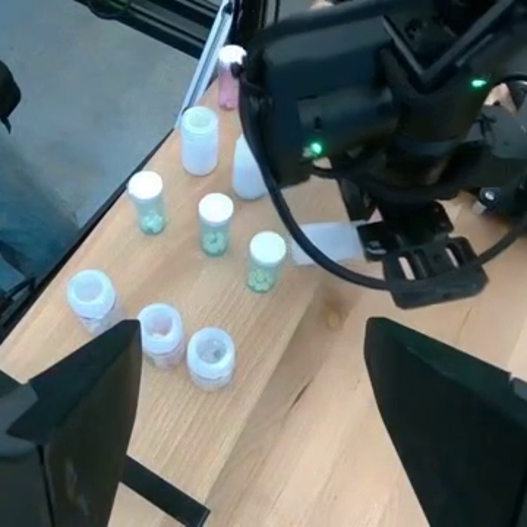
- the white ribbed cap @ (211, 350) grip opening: 0.031 metres.
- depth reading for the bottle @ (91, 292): 0.347 metres.
